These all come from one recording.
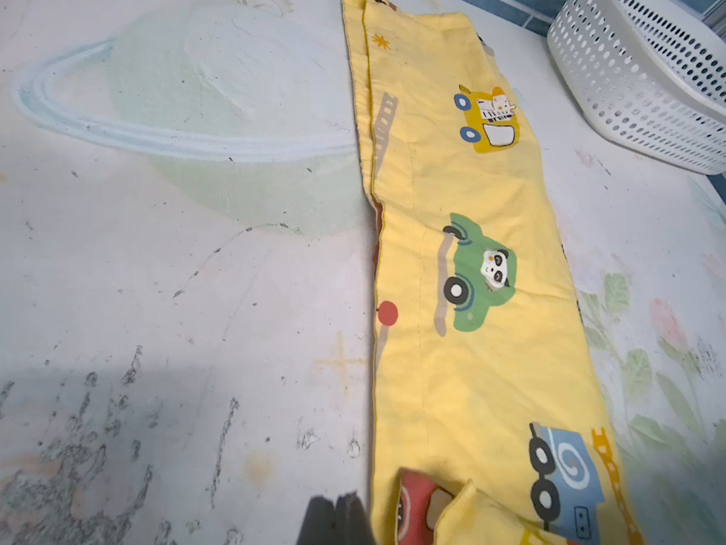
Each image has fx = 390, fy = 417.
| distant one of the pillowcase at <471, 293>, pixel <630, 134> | Pixel <630, 134>. |
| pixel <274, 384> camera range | 0.180 meters. |
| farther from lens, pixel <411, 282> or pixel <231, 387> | Pixel <411, 282>. |
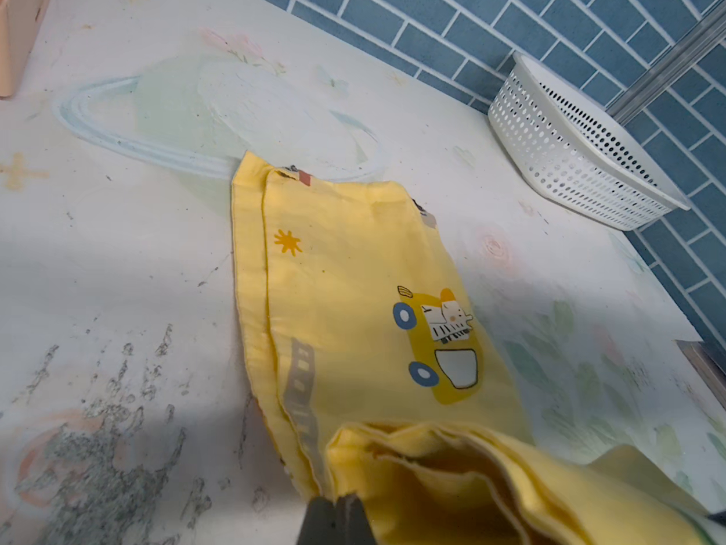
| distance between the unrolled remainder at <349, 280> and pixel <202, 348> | 0.100 meters. |
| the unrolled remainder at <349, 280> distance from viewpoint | 0.249 meters. |
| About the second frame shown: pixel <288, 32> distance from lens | 0.431 meters. |
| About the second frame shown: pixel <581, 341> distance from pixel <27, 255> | 0.432 meters. |
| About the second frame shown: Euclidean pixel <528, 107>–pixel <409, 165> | 0.251 meters. |
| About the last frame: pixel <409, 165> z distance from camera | 0.404 meters. |
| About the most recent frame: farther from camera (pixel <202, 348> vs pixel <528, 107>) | Pixel <528, 107>. |
